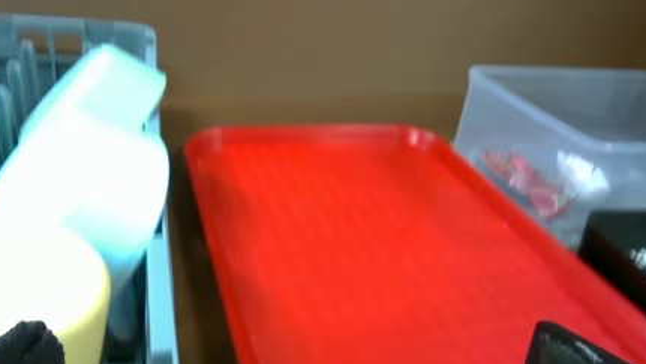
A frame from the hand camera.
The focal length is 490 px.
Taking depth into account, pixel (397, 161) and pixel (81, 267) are 413 mm apart.
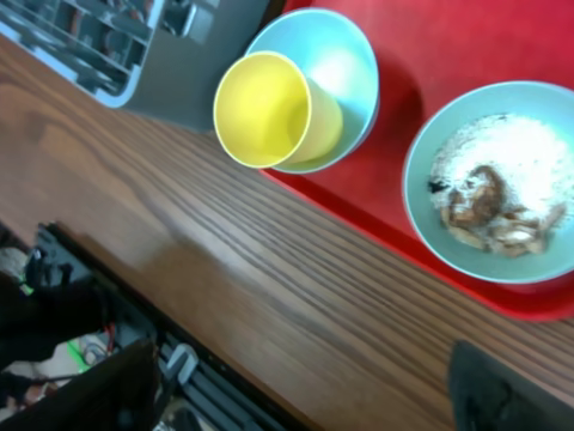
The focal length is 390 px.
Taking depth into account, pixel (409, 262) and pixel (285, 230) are 114 mm apart.
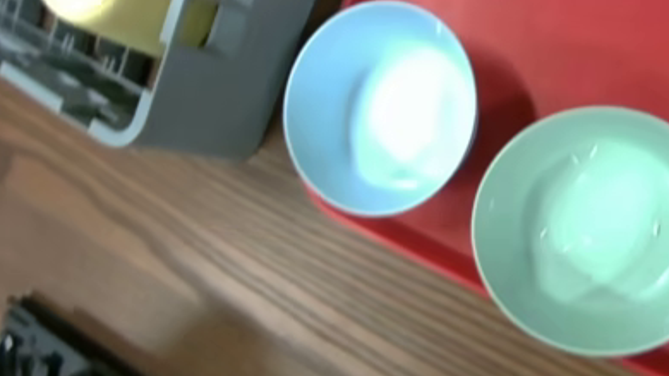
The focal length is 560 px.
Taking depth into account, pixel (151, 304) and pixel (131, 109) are 166 mm apart.
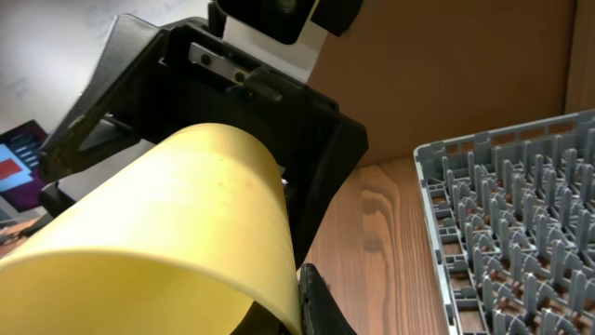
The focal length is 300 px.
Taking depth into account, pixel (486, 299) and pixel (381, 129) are 509 mm apart.
